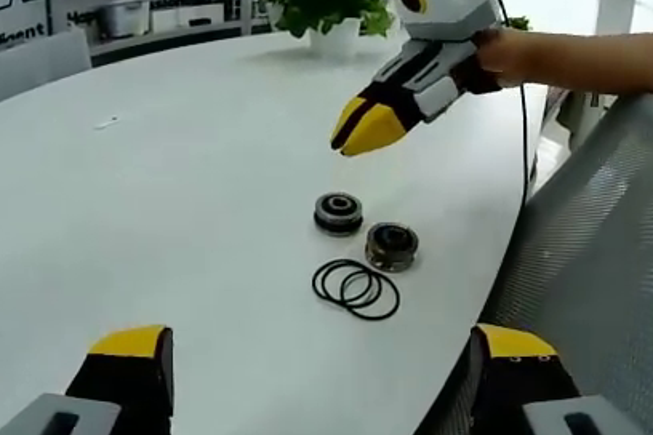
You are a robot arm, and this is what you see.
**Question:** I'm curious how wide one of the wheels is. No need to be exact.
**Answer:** About 0.04m.

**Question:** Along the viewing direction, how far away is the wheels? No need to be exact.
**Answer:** About 0.29m.

